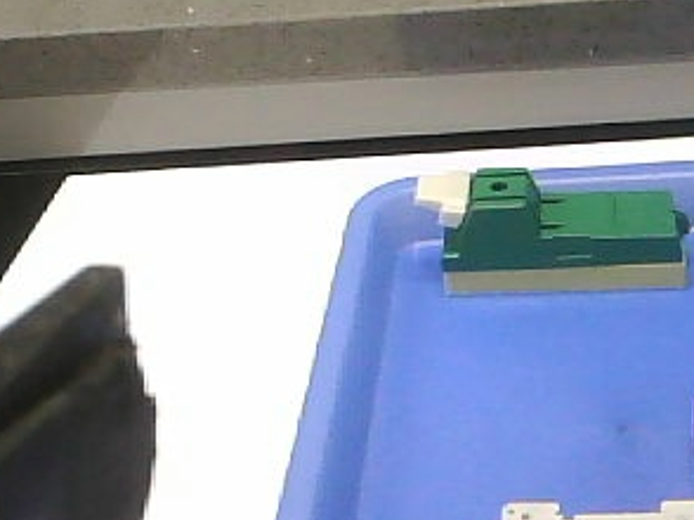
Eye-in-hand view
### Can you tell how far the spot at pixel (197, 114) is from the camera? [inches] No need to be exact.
28 in

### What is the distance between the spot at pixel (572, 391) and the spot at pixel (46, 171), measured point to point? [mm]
394 mm

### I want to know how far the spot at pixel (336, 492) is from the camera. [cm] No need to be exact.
48 cm

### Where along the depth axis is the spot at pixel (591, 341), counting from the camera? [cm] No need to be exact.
54 cm

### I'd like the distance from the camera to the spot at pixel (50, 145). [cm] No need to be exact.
75 cm

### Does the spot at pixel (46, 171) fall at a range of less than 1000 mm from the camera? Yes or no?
Yes

